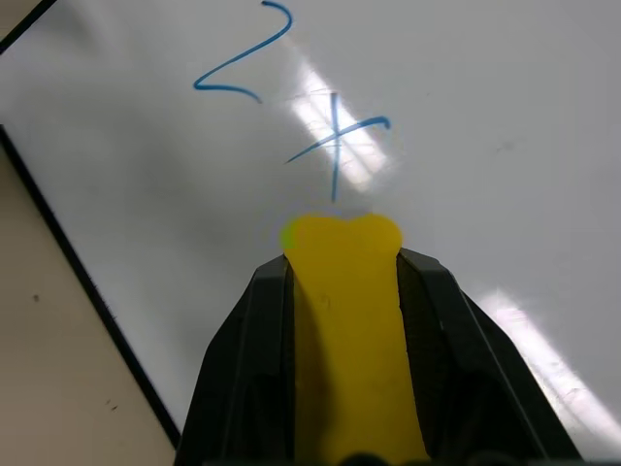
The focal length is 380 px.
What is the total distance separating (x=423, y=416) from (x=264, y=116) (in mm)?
107

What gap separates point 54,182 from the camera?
15.0cm

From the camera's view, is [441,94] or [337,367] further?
[441,94]

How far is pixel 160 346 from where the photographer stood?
13.5 cm

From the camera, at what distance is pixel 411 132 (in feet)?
0.42

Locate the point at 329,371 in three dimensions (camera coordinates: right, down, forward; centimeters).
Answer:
(0.5, 3.1, 8.4)

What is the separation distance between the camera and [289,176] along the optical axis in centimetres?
13.4

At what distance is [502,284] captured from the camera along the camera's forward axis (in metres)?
0.12

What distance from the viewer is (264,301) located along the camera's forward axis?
2.95 inches

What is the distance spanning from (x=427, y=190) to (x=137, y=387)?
122 millimetres

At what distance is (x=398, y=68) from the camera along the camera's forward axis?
130mm

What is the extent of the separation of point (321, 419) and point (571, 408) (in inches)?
3.17

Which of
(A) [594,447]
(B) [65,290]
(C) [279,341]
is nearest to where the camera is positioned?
(C) [279,341]

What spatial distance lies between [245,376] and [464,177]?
0.10 m

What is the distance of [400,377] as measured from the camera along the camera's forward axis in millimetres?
82

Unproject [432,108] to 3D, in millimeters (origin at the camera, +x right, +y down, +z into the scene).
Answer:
(42, -41, 127)

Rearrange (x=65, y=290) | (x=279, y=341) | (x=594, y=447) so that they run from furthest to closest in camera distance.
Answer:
(x=65, y=290) > (x=594, y=447) > (x=279, y=341)

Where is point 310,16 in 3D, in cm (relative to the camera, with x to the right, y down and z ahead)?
(0.2, -7.8, 13.7)

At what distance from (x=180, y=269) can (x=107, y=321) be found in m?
0.04

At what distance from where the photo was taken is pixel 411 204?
0.410ft

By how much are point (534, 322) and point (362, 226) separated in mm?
64

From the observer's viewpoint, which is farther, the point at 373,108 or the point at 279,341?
the point at 373,108

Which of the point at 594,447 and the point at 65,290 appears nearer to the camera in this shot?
the point at 594,447
